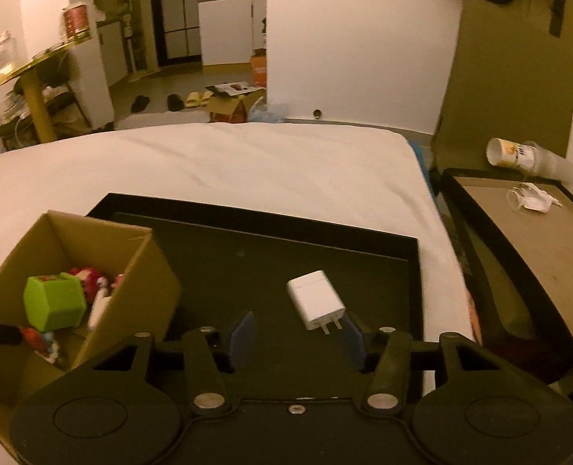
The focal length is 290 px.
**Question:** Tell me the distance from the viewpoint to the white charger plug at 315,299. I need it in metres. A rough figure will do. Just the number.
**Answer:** 0.26

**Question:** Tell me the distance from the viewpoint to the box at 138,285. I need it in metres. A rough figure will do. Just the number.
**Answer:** 0.20

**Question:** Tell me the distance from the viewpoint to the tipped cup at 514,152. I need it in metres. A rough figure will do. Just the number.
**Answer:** 0.47

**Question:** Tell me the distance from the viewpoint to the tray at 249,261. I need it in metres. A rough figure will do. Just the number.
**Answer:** 0.32

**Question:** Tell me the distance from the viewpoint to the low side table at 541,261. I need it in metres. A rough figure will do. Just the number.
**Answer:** 0.34

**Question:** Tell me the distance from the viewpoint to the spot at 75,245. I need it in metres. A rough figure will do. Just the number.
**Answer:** 0.25

